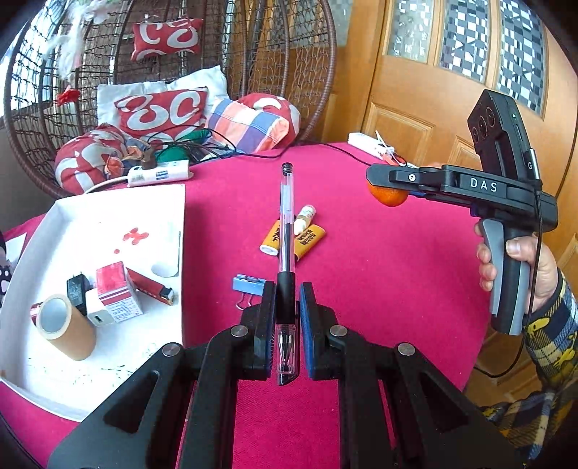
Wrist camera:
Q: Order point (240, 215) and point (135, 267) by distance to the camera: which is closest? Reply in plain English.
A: In the comparison between point (240, 215) and point (135, 267), the closer to the camera is point (135, 267).
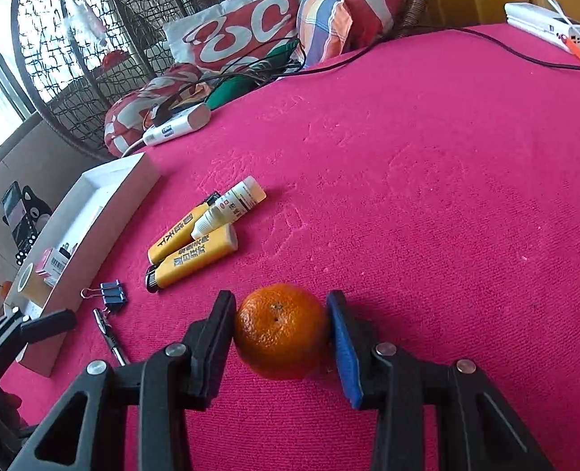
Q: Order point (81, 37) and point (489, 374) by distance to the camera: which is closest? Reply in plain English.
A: In the comparison between point (81, 37) and point (489, 374), the closer to the camera is point (489, 374).
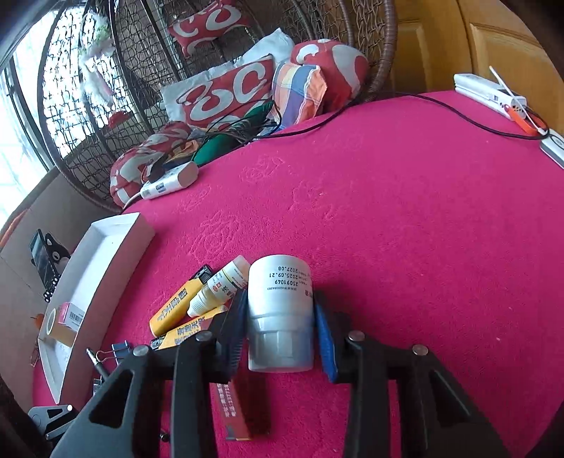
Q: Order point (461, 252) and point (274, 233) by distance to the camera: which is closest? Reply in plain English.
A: In the comparison between point (461, 252) and point (274, 233), the closer to the camera is point (461, 252).
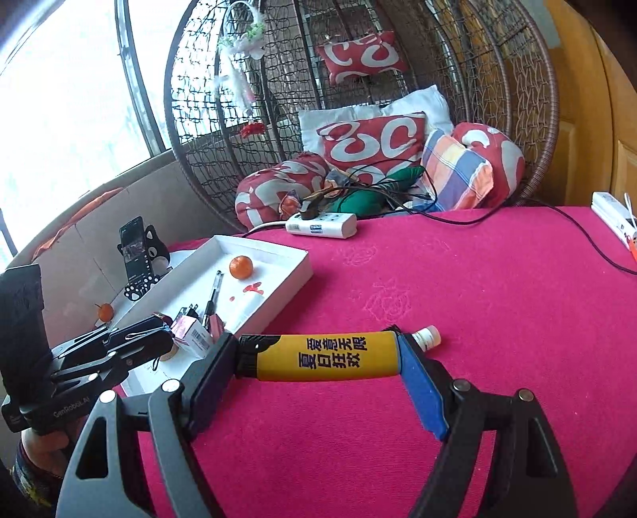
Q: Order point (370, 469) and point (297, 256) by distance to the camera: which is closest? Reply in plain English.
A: In the comparison between point (370, 469) and point (297, 256), the closer to the camera is point (370, 469).
